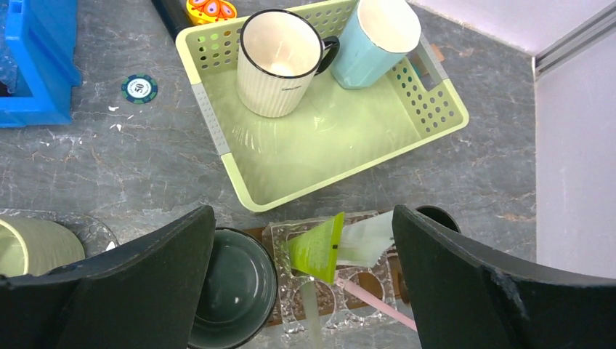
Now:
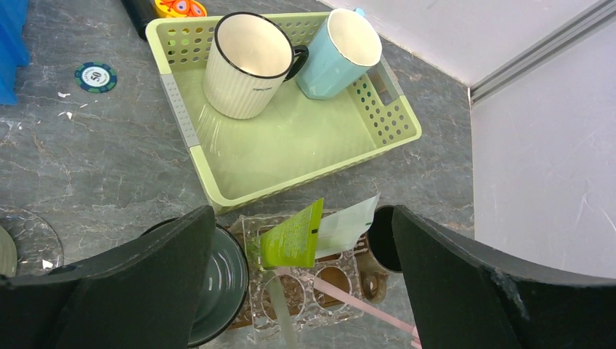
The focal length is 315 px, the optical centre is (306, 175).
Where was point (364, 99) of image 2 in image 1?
[405, 85]
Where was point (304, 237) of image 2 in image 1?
[327, 251]
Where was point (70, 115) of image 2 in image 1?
[119, 127]
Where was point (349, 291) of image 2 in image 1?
[381, 297]
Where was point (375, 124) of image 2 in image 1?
[418, 111]
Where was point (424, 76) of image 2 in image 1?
[477, 50]
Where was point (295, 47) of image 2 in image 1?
[324, 39]
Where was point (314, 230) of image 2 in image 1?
[335, 246]
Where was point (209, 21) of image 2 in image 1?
[236, 23]
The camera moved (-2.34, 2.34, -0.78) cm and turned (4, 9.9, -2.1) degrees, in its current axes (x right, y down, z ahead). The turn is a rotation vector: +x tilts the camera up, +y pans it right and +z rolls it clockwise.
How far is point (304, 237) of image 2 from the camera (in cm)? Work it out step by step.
In image 1: (327, 251)
Lens distortion: small
With the camera's turn undone = (327, 251) rotated by (-4, -9.9, 2.1) degrees = (269, 275)
Shift in y = 275 − 237 = 38 px
Pixels from centre = 275 − 175 = 100 px
Depth = (focal length × move down − pixels from centre × move ahead) ÷ shift = (315 × 2.34 − 100 × (-0.78)) ÷ 38 = (737.1 − (-78)) ÷ 38 = 815.1 ÷ 38 = 21.4 cm
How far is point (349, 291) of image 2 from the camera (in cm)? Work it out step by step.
In image 1: (381, 297)
Lens distortion: small
With the camera's turn undone = (381, 297) rotated by (-4, -9.9, 2.1) degrees = (322, 321)
Shift in y = 321 − 291 = 30 px
Pixels from centre = 321 − 175 = 146 px
Depth = (focal length × move down − pixels from centre × move ahead) ÷ shift = (315 × 2.34 − 146 × (-0.78)) ÷ 30 = (737.1 − (-113.88)) ÷ 30 = 850.98 ÷ 30 = 28.4 cm
